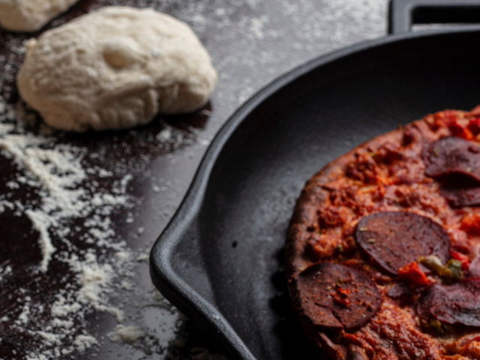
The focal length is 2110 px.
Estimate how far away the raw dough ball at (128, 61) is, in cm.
94.5
